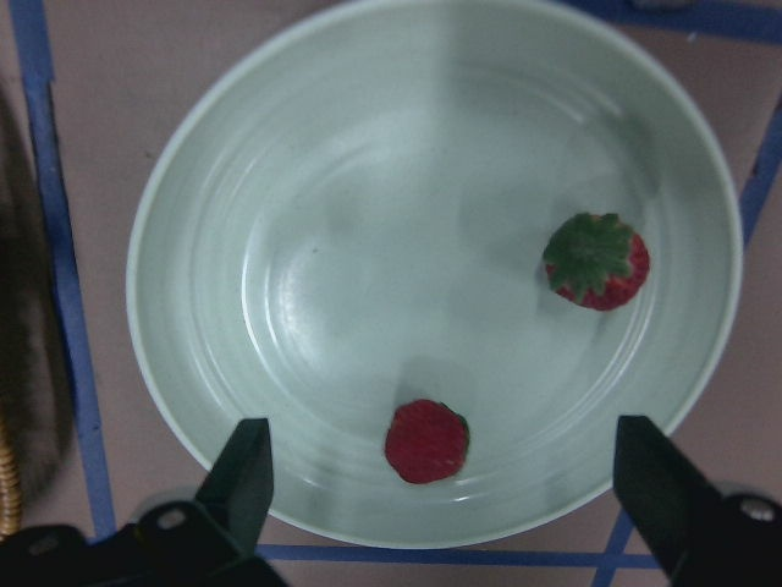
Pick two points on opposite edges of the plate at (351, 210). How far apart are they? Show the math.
True size ≈ 19.3 cm
Opposite edges: (127, 273), (739, 273)
Apparent size = 739 - 127 = 612 px
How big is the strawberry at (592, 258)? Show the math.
True size ≈ 3.1 cm
Opposite edges: (558, 230), (634, 294)
Apparent size = √((634 - 558)² + (294 - 230)²) = 99 px
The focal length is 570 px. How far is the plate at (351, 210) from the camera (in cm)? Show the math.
Distance = focal length · true size / apparent size = 570 · 19.3 / 612 = 18.0 cm
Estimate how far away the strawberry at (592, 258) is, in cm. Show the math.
Distance = focal length · true size / apparent size = 570 · 3.1 / 99 = 17.8 cm
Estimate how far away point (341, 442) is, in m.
0.23
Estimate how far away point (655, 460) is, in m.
0.12
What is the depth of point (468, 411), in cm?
22.7
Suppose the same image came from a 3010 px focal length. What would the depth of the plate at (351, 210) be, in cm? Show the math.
Distance = focal length · true size / apparent size = 3010 · 19.3 / 612 = 94.9 cm
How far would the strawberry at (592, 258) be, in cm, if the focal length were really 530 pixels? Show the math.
Distance = focal length · true size / apparent size = 530 · 3.1 / 99 = 16.6 cm
